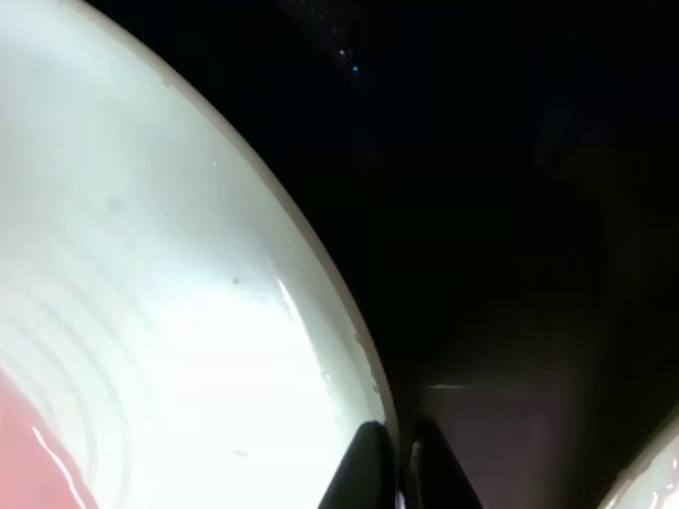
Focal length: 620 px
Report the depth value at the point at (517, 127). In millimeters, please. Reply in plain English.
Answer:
From the viewpoint of this photo, the point at (517, 127) is 96 mm away.
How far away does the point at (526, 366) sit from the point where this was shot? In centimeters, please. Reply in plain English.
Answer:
The point at (526, 366) is at a depth of 10.8 cm.
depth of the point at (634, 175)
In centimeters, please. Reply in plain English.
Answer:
The point at (634, 175) is at a depth of 9.5 cm.
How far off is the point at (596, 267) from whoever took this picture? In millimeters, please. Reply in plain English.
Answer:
Relative to the camera, the point at (596, 267) sits at a depth of 100 mm.
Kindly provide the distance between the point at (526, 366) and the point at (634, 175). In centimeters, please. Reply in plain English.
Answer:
The actual distance between the point at (526, 366) and the point at (634, 175) is close to 3.8 cm.
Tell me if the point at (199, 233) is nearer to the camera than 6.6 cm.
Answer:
No
